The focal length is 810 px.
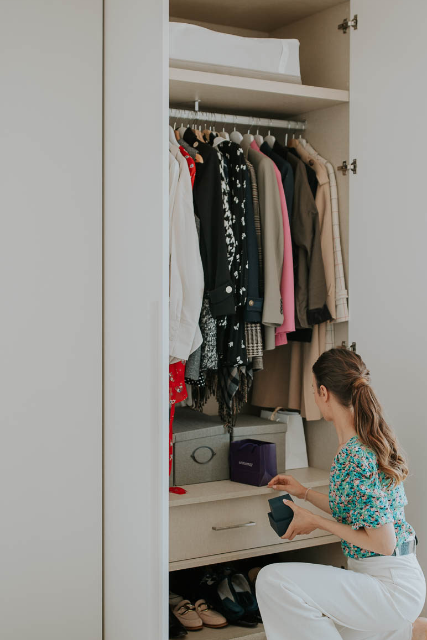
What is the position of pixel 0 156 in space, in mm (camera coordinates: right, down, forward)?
(-677, -522, 2585)

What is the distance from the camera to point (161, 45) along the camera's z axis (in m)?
2.30

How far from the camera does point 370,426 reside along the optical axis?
2631 millimetres

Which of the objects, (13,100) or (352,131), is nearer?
(13,100)

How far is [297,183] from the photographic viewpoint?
3268 millimetres

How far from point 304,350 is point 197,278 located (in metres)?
0.79

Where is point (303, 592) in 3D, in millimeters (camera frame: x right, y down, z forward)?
(293, 885, 2589)

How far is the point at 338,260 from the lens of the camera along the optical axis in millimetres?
3268

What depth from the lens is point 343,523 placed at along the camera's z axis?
2.71m

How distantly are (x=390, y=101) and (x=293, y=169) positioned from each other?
461mm

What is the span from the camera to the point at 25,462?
2.63 m

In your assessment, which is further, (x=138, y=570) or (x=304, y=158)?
(x=304, y=158)

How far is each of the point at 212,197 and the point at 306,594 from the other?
143 centimetres

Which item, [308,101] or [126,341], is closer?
[126,341]

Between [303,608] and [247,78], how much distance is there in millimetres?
1930

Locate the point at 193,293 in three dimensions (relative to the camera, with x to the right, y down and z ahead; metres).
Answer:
(-0.07, -0.09, 2.83)

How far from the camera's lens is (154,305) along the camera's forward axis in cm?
237

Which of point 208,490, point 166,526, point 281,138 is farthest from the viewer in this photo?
point 281,138

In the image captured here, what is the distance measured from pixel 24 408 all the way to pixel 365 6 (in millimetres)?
2045

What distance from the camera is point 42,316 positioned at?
265 cm

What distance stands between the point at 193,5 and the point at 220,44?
1.33 feet

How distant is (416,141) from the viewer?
3.05 metres

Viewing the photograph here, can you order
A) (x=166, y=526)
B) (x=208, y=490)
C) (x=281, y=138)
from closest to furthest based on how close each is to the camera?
1. (x=166, y=526)
2. (x=208, y=490)
3. (x=281, y=138)
